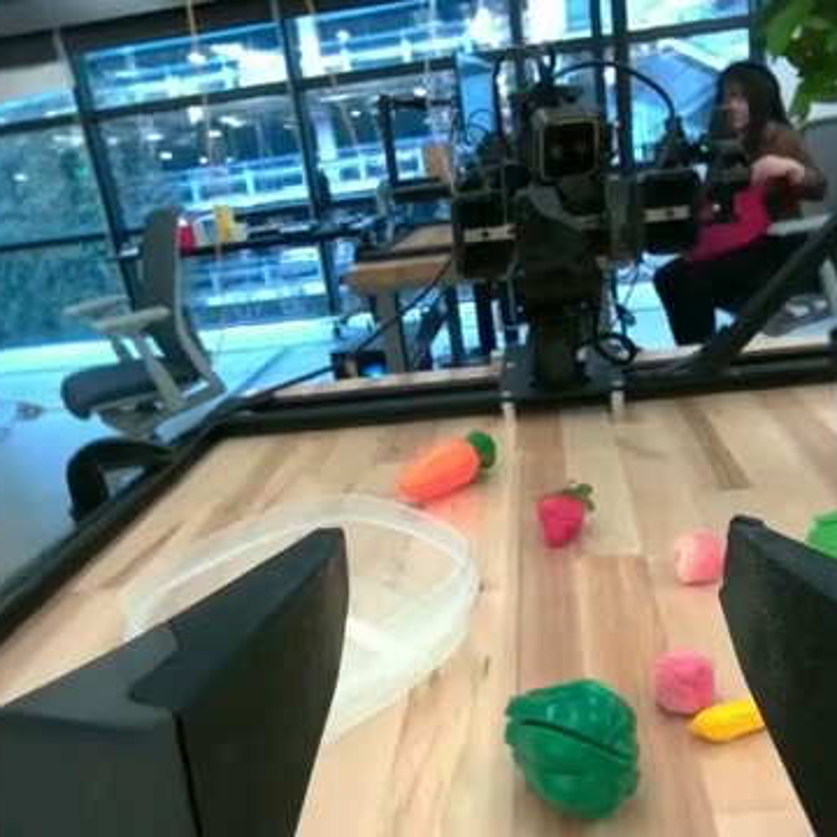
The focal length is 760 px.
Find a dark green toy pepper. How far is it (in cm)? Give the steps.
Pixel: (573, 721)
Endpoints: (518, 764), (636, 739)
Apparent size = √((636 − 518)² + (764 − 739)²) = 121 px
Physical size ≈ 4.7 cm
Depth = focal length × physical size / apparent size = 760 × 4.7 / 121 = 29.5 cm
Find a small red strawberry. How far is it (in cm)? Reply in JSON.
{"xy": [568, 503], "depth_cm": 50.0}
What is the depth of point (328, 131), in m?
4.386
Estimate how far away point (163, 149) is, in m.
4.433
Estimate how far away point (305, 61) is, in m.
4.283
